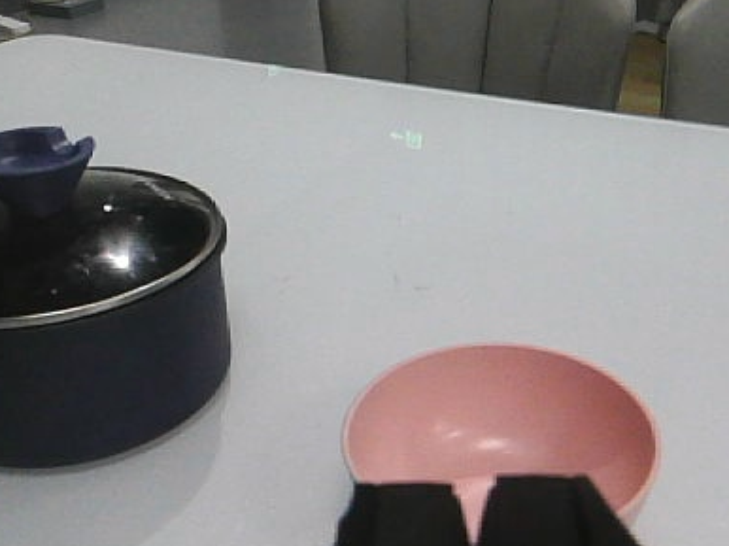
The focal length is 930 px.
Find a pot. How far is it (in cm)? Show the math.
Pixel: (48, 293)
Edge pixels: (41, 127), (41, 465)
Size in the image = 465 - 127 = 338 px
Physical size: about 16.7 cm
Depth = focal length * physical size / size in the image = 930 * 16.7 / 338 = 45.9 cm
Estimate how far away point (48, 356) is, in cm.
41.6
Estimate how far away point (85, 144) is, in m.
0.465
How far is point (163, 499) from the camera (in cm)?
44.1
